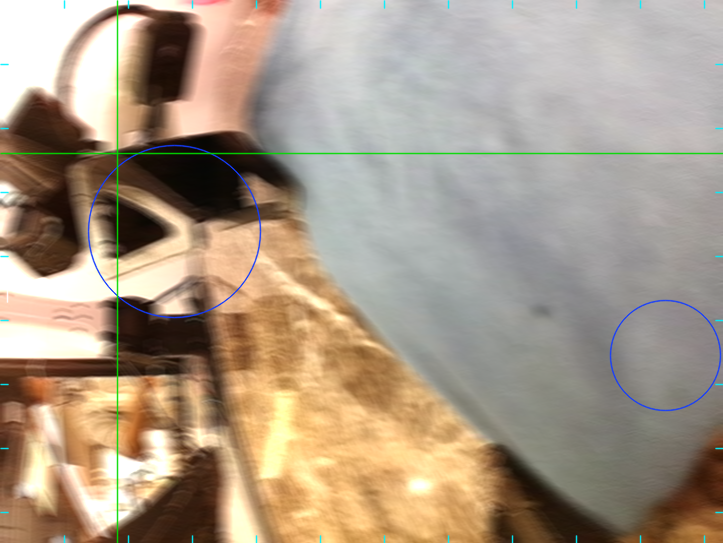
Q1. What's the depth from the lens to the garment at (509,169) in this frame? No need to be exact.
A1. 3 inches

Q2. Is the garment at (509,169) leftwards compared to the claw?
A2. no

